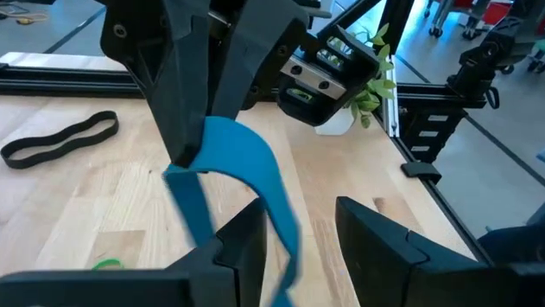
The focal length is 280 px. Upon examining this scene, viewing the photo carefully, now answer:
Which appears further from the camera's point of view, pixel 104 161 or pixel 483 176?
pixel 483 176

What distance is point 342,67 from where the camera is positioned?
0.544 ft

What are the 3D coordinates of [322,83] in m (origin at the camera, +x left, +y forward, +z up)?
(-0.029, 0.164, 0.041)

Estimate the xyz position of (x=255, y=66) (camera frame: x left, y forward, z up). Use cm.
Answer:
(0.6, 10.1, 3.1)

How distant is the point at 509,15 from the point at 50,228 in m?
0.781

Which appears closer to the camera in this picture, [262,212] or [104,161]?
[262,212]

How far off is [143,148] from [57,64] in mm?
330

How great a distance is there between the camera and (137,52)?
113mm

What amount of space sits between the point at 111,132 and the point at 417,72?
309.1cm

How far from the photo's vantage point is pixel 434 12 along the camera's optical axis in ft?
13.018

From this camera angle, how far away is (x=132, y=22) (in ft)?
0.360

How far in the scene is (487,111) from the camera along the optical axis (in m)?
2.484

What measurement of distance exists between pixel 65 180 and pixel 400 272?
1.317 feet

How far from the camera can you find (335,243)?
31.2 cm

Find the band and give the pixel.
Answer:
(232, 158)

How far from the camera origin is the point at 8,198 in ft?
1.035

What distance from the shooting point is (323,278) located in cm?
27.9

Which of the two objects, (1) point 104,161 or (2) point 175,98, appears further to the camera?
(1) point 104,161
